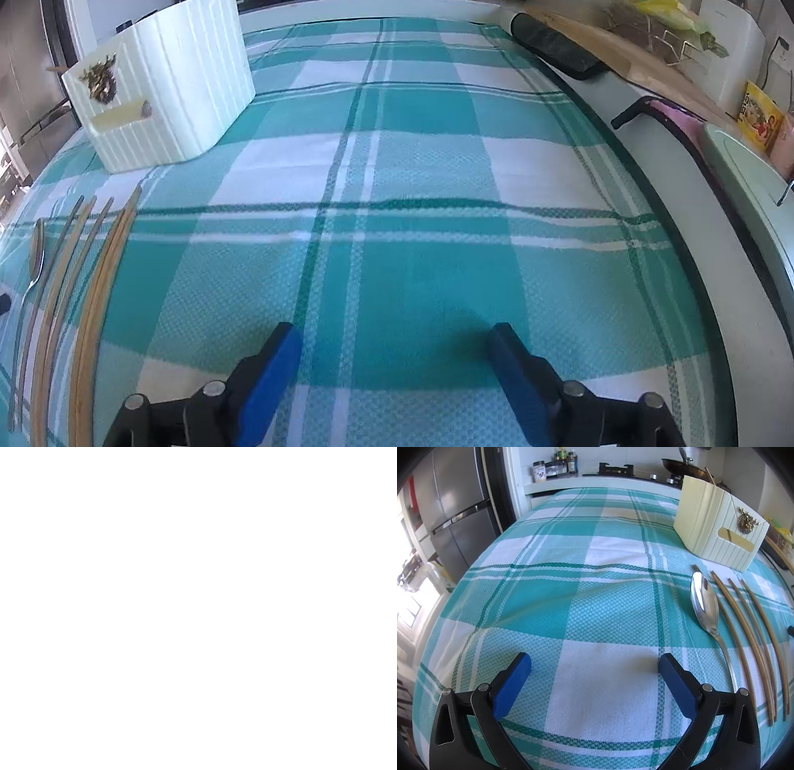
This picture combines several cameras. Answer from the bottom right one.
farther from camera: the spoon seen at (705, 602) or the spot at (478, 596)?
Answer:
The spot at (478, 596) is further away.
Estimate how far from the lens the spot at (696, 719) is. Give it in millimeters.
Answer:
It's 42 millimeters away.
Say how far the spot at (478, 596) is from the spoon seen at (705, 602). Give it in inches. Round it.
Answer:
I'd say 10 inches.
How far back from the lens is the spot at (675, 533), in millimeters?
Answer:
About 238 millimeters.
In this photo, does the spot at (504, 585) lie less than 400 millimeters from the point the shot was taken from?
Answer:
Yes.
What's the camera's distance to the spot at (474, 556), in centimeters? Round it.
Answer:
72 centimeters.
